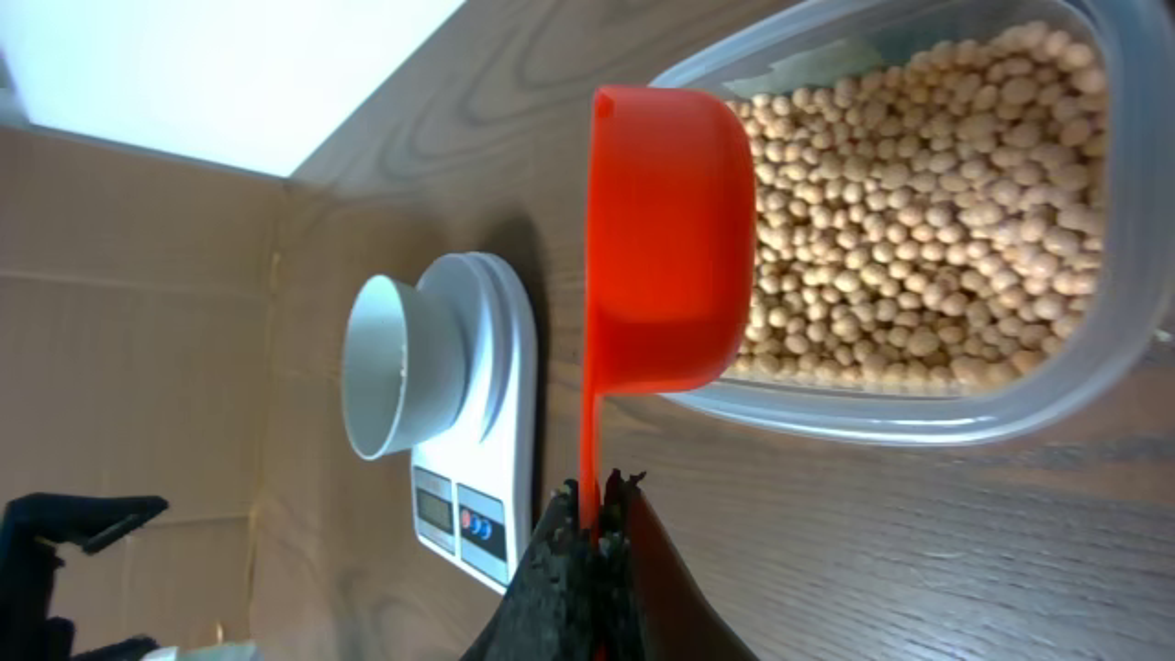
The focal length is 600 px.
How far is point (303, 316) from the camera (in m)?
0.88
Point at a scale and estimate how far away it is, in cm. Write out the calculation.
Position in the image: (470, 461)
Edges: (468, 572), (479, 253)
Apparent span = √((479 − 468)² + (572 − 253)²) = 319 px
Actual span ≈ 21.8 cm
Depth = focal length × actual span ÷ apparent span = 600 × 21.8 ÷ 319 = 41.0 cm
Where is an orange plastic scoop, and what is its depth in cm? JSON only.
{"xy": [671, 184], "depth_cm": 9.5}
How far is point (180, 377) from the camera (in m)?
0.98
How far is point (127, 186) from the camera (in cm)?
93.9
